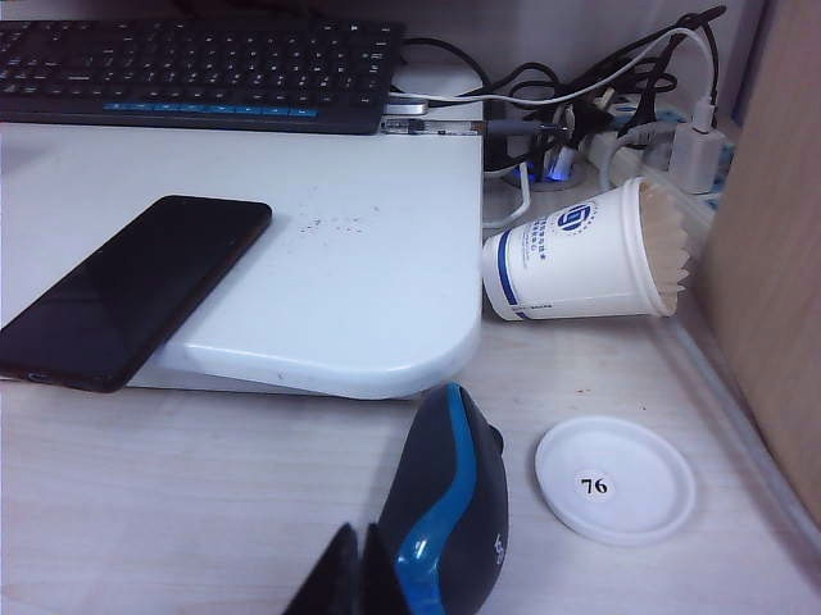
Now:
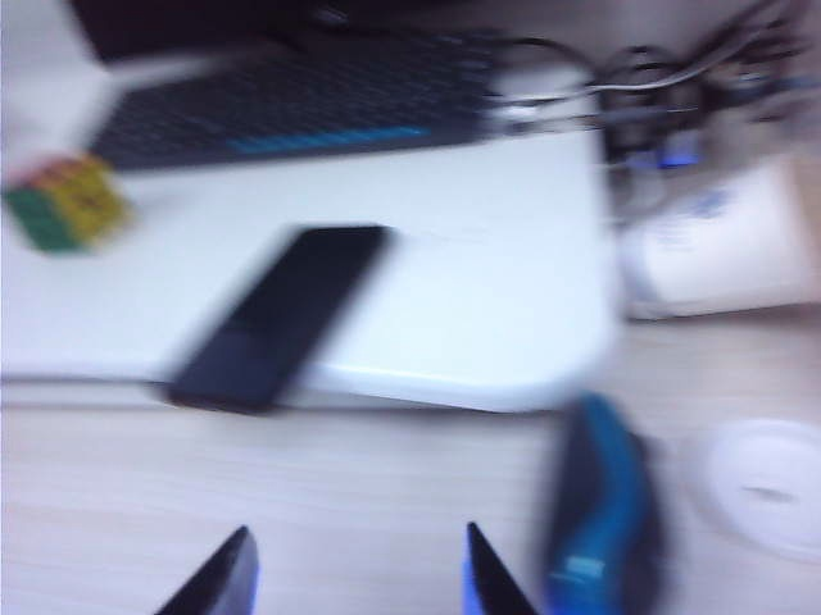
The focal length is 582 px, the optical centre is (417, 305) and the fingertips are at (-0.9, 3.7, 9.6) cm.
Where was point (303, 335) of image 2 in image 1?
[157, 309]
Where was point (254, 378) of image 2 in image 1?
[95, 352]
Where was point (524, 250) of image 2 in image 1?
[400, 244]
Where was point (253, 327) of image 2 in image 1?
[99, 298]
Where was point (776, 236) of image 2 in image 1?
[621, 252]
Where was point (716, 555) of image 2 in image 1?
[545, 539]
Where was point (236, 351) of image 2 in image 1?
[75, 322]
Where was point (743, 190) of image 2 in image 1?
[598, 207]
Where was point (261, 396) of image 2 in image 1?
[102, 372]
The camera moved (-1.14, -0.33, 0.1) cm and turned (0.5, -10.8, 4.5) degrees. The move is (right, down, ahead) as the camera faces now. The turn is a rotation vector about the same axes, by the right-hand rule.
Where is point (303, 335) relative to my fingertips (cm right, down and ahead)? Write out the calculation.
Same point in image 1: (157, 309)
Lens distortion: small
With the camera's turn undone = (157, 309) rotated by (-0.5, 10.8, -4.5) degrees = (281, 329)
Parallax in x = 281 − 303 = -22 px
Pixels from centre = 281 − 417 = -136 px
Depth = (focal length × move right − pixels from centre × move ahead) ÷ parallax = (582 × (-1.14) − (-136) × 0.1) ÷ (-22) = (-663.48 − (-13.6)) ÷ (-22) = -649.88 ÷ (-22) = 29.5 cm
Right of the camera = (x − centre x) × depth ÷ focal length = (303 − 417) × 29.5 ÷ 582 = -5.8 cm
Down from the camera = (y − centre y) × depth ÷ focal length = (335 − 305) × 29.5 ÷ 582 = 1.5 cm
Offset = (right, down, depth) − fingertips = (-5.8, 1.5, 29.5) − (-0.9, 3.7, 9.6) = (-4.9, -2.2, 19.9) cm
If I closed now, would that point be between the fingertips? no
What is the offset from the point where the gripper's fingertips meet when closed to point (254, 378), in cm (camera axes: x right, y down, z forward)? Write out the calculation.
Same point in image 1: (95, 352)
Lens distortion: small
With the camera's turn undone = (95, 352) rotated by (-0.5, 10.8, -4.5) degrees = (230, 372)
Parallax in x = 230 − 254 = -24 px
Pixels from centre = 230 − 417 = -187 px
Depth = (focal length × move right − pixels from centre × move ahead) ÷ parallax = (582 × (-1.14) − (-187) × 0.1) ÷ (-24) = (-663.48 − (-18.7)) ÷ (-24) = -644.78 ÷ (-24) = 26.9 cm
Right of the camera = (x − centre x) × depth ÷ focal length = (254 − 417) × 26.9 ÷ 582 = -7.5 cm
Down from the camera = (y − centre y) × depth ÷ focal length = (378 − 305) × 26.9 ÷ 582 = 3.4 cm
Offset = (right, down, depth) − fingertips = (-7.5, 3.4, 26.9) − (-0.9, 3.7, 9.6) = (-6.6, -0.3, 17.3) cm
If I closed now, would that point be between the fingertips? no
